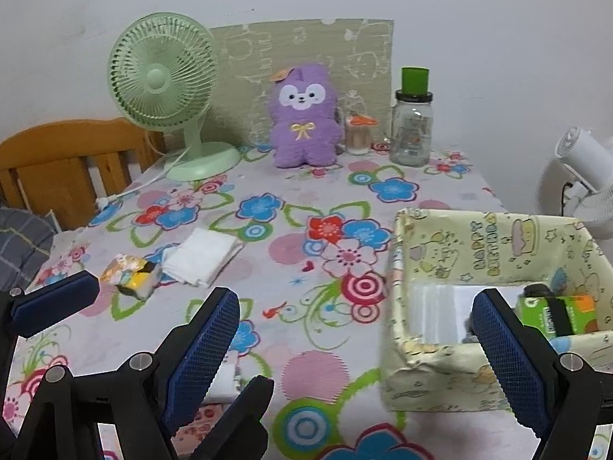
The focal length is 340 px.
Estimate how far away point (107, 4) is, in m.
0.55
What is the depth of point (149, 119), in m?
0.50
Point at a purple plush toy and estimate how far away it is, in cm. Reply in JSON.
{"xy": [304, 135], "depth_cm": 61.9}
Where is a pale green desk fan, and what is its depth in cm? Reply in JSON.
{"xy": [163, 64], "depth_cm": 45.4}
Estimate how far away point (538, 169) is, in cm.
82.2
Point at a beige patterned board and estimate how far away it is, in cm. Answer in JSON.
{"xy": [353, 49], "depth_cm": 67.4}
